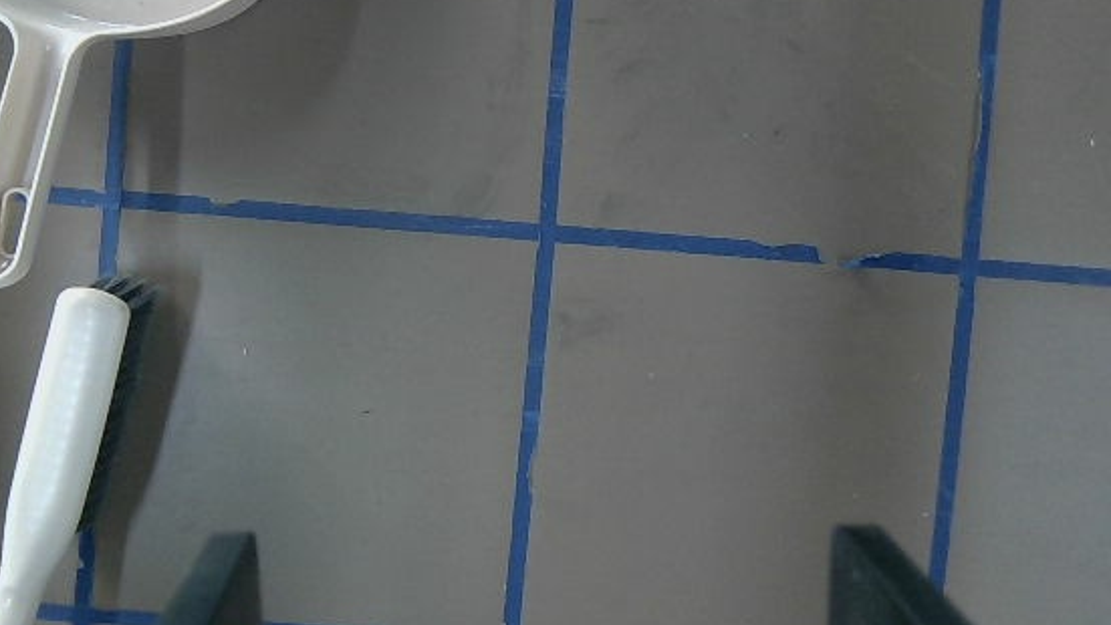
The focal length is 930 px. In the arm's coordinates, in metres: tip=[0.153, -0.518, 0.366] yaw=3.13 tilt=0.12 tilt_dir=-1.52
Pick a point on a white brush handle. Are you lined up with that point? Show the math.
White brush handle: at (91, 321)
Spot straight below the gripper: (500, 334)
Offset right in the picture: about -0.205 m
Offset up in the picture: about 0.017 m
Picture right, in the arm's axes = (cos(yaw), sin(yaw)) = (cos(3.13), sin(3.13)) = (-1.000, 0.012)
Picture up, in the arm's axes = (-sin(yaw), cos(yaw)) = (-0.012, -1.000)
Move = offset right * picture right + offset up * picture up = -0.205 * (-1.000, 0.012) + 0.017 * (-0.012, -1.000) = (0.205, -0.019) m
Target = tip + move = (0.153, -0.518) + (0.205, -0.019) = (0.358, -0.537) m
Length of the move = sqrt(0.205^2 + (-0.019)^2) = 0.206 m
Lined up (within 0.02 m)? 0.206 >= 0.02, so no
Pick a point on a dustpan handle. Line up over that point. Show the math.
Dustpan handle: at (7, 212)
Spot straight below the gripper: (500, 334)
Offset right in the picture: about -0.244 m
Offset up in the picture: about 0.071 m
Picture right, in the arm's axes = (cos(yaw), sin(yaw)) = (cos(3.13), sin(3.13)) = (-1.000, 0.012)
Picture up, in the arm's axes = (-sin(yaw), cos(yaw)) = (-0.012, -1.000)
Move = offset right * picture right + offset up * picture up = -0.244 * (-1.000, 0.012) + 0.071 * (-0.012, -1.000) = (0.243, -0.074) m
Target = tip + move = (0.153, -0.518) + (0.243, -0.074) = (0.396, -0.592) m
Length of the move = sqrt(0.243^2 + (-0.074)^2) = 0.254 m
Lined up before the move (within 0.02 m)? 0.254 >= 0.02, so no
